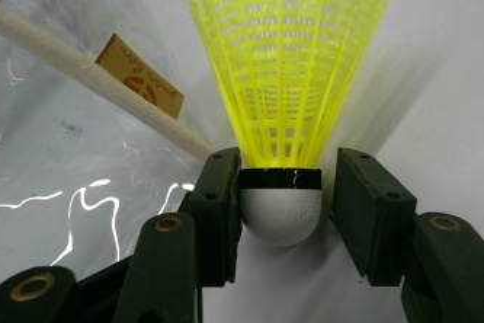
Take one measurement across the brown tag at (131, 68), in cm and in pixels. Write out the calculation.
Physical size ~ 3.0 cm
Edge pixels: (104, 47), (180, 108)
Size in pixels = sqrt((180 - 104)**2 + (108 - 47)**2) = 97 px
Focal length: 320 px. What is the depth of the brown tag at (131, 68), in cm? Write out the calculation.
Distance from the camera = focal length * physical size / size in pixels = 320 * 3.0 / 97 = 9.9 cm
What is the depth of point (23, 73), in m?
0.18
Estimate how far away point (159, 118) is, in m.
0.10
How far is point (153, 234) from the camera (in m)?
0.07
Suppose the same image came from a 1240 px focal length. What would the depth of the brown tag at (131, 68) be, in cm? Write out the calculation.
Distance from the camera = focal length * physical size / size in pixels = 1240 * 3.0 / 97 = 38.4 cm
